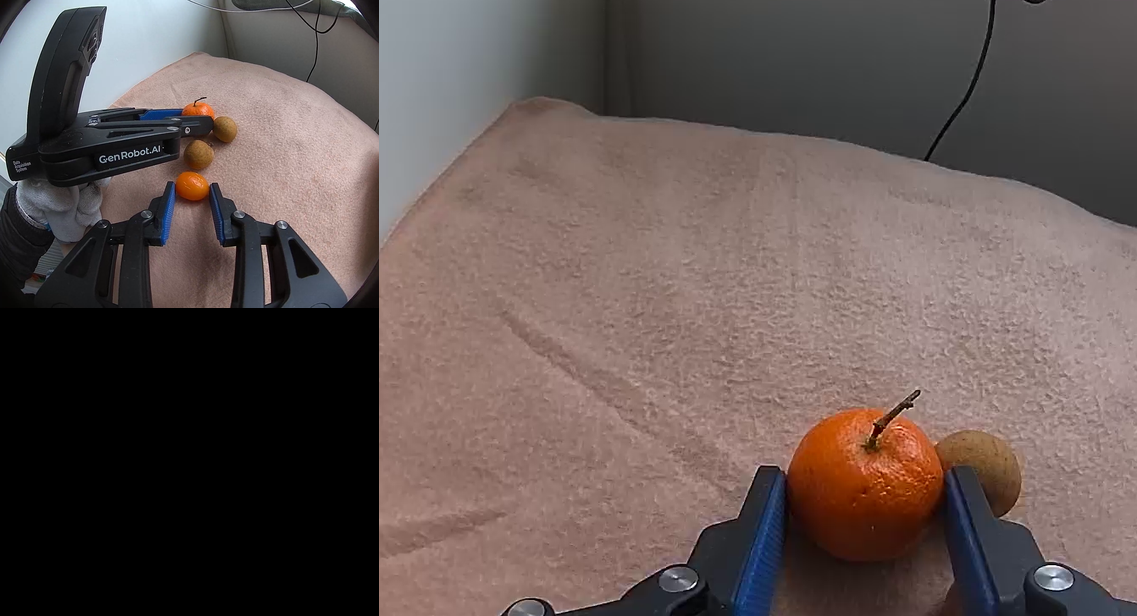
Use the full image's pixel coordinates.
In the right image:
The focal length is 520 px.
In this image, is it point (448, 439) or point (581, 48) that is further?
point (581, 48)

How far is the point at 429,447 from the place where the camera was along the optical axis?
0.395 feet

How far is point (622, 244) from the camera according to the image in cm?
18.1

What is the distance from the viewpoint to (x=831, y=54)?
33.9 cm

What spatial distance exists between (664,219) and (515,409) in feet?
0.299

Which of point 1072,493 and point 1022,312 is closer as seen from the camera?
point 1072,493

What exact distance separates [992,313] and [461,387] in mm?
181

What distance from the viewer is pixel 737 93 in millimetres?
372

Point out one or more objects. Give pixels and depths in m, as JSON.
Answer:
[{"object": "round stemmed orange tangerine", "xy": [866, 493], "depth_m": 0.100}, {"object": "peach-cloth counter", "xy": [622, 335], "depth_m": 0.155}]

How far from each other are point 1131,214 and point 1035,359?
344 mm

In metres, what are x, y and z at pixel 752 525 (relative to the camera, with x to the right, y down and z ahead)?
(-0.002, 0.041, 0.094)

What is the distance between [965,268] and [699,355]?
0.111 m

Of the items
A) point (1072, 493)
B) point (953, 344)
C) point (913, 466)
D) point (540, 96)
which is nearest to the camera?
point (913, 466)

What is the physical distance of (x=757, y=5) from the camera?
1.057 feet

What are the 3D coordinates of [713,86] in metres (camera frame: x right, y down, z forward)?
(-0.040, -0.167, 0.371)

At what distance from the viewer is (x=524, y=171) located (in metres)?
0.205

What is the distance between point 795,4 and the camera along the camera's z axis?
0.317 m

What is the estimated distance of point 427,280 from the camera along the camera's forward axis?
0.518ft
